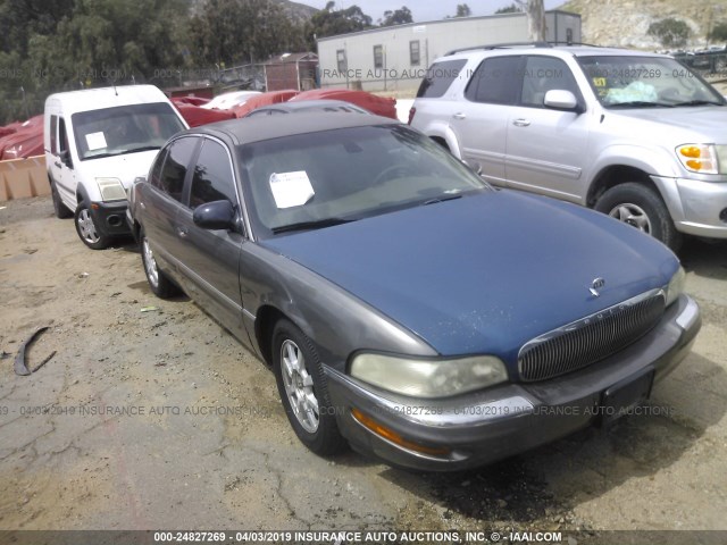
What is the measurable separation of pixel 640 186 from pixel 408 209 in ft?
8.66

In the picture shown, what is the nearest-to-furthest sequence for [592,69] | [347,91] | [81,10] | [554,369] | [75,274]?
[554,369] → [592,69] → [75,274] → [347,91] → [81,10]

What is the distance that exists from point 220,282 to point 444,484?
71.3 inches

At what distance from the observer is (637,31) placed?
74.8 meters

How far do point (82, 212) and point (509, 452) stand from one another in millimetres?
6922

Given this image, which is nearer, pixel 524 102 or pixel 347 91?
pixel 524 102

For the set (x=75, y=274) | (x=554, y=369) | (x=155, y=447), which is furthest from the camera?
(x=75, y=274)

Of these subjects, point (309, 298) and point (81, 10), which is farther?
point (81, 10)

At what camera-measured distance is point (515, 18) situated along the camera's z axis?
36.2 metres

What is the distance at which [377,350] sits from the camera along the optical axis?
101 inches

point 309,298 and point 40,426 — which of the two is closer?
point 309,298

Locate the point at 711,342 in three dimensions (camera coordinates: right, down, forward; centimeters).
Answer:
(225, 45, 413)

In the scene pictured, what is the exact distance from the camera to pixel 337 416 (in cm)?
286

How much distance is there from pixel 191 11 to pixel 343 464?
5872 cm

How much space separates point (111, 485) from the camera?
127 inches

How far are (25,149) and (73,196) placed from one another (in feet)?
20.2

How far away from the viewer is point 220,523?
112 inches

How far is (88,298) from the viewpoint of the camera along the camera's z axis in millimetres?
6309

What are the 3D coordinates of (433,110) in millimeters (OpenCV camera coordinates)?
(836, -1937, 7656)

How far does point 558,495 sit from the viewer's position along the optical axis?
2.83 metres

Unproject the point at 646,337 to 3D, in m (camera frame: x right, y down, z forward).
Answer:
(1.32, 0.30, 2.97)

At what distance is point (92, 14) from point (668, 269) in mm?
37714

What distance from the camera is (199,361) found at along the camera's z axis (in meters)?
4.58
